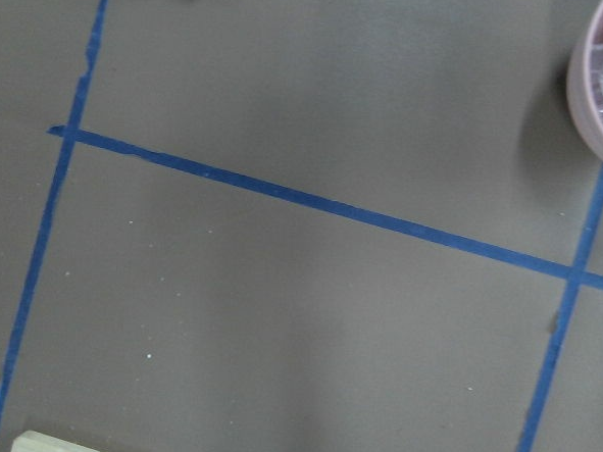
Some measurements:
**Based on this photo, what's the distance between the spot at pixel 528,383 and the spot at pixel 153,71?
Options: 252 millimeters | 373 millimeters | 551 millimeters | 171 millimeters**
373 millimeters

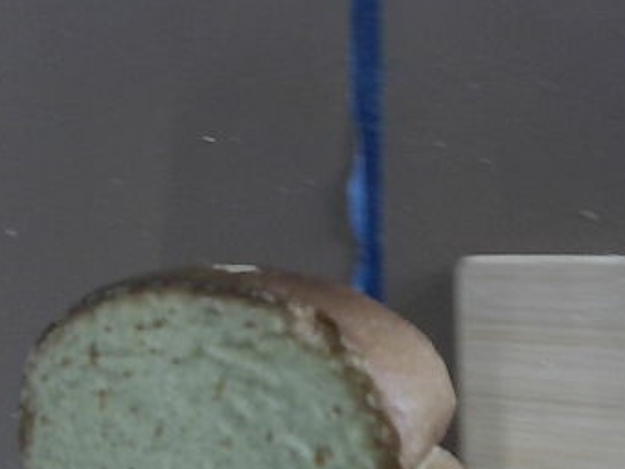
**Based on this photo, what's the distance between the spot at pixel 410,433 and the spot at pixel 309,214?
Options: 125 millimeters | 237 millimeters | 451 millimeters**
125 millimeters

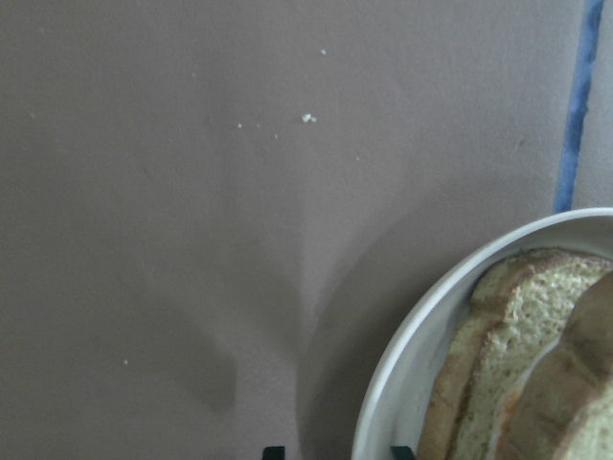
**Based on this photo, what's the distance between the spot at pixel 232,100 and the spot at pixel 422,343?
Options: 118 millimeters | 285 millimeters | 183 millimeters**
118 millimeters

